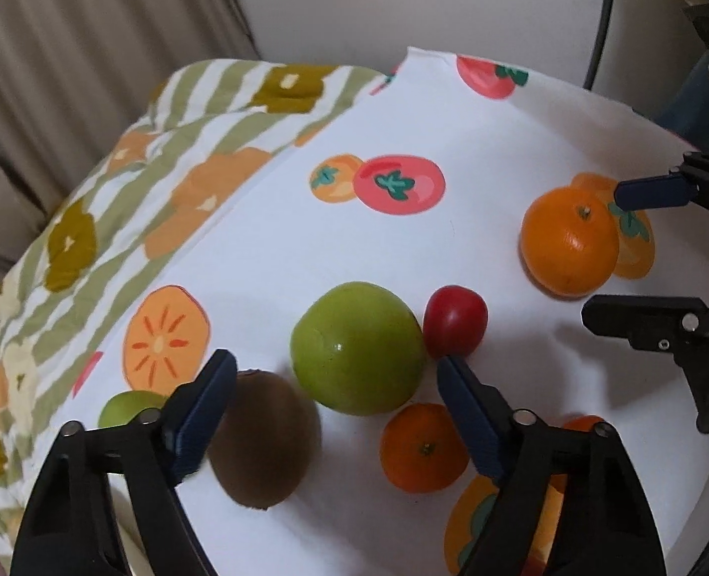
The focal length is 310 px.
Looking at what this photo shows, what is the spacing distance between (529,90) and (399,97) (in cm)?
12.2

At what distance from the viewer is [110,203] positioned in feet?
1.63

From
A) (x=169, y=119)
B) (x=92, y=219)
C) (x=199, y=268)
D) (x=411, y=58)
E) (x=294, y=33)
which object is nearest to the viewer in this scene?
(x=199, y=268)

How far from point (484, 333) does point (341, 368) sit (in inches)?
2.83

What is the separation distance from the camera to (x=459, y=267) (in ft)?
0.54

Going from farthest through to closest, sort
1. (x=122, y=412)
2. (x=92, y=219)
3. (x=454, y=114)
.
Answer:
(x=92, y=219) → (x=454, y=114) → (x=122, y=412)

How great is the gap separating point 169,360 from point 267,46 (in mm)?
1252

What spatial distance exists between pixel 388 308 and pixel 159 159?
666mm

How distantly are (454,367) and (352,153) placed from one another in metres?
0.18

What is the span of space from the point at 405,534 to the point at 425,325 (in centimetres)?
10.3

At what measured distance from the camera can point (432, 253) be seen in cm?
17.1

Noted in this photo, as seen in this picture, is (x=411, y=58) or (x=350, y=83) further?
(x=350, y=83)

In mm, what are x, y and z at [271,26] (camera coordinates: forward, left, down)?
(787, 289, -952)

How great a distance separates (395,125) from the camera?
8.97 inches

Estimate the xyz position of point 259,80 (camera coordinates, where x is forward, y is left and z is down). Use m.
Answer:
(0.644, 0.243, -0.543)

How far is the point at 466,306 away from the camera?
0.422 ft

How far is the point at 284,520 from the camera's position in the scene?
0.389ft

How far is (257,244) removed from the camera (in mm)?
196

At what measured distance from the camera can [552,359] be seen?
0.432 ft

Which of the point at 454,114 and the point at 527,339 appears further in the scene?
the point at 454,114

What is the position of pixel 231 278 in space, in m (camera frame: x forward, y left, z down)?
(0.188, 0.079, -0.006)

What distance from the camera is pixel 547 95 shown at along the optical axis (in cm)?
17.5

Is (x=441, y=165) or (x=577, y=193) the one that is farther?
(x=441, y=165)
